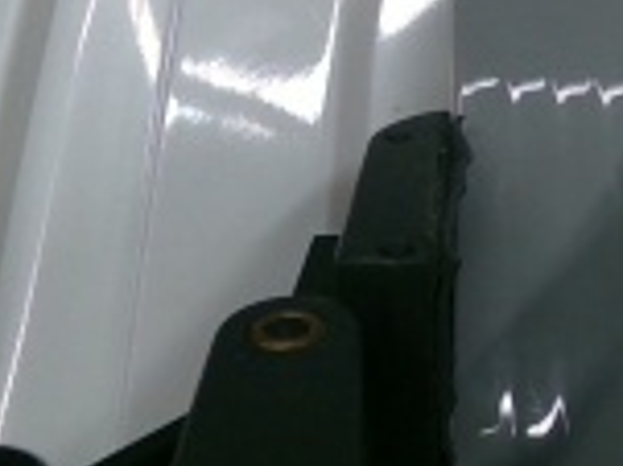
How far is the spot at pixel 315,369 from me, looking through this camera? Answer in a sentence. I'd say 70 millimeters.
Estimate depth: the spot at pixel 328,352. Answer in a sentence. I'd estimate 72 millimeters.
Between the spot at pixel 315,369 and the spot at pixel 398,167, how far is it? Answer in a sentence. The distance is about 31 millimeters.
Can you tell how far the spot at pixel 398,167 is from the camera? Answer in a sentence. I'd estimate 95 millimeters.
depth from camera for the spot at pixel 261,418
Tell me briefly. 66 millimeters or so.
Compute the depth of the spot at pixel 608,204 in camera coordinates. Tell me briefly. Somewhere near 108 millimeters.
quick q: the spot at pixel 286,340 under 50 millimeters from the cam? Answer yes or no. No
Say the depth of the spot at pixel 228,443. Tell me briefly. Roughly 64 millimeters.
